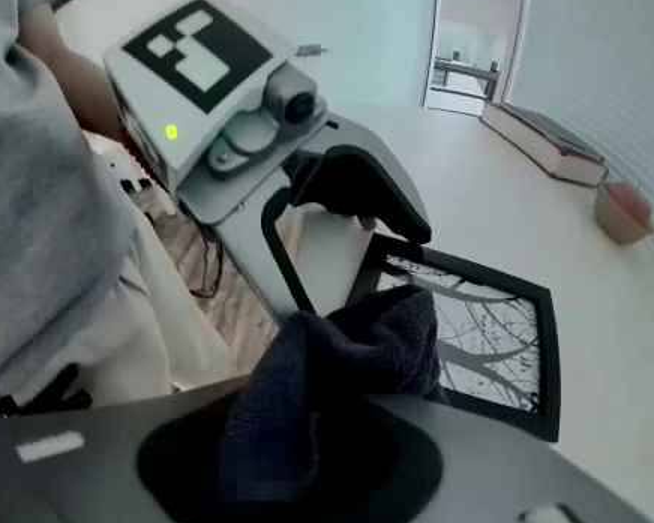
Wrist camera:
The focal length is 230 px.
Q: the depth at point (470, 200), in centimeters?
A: Roughly 24.3 cm.
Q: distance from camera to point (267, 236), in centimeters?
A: Roughly 12.0 cm.
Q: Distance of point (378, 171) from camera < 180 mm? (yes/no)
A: Yes.
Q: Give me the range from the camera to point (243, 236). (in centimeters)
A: Roughly 11.5 cm.
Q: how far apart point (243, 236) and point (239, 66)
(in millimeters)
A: Roughly 86 mm.
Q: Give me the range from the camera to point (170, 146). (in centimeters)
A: Roughly 7.2 cm.
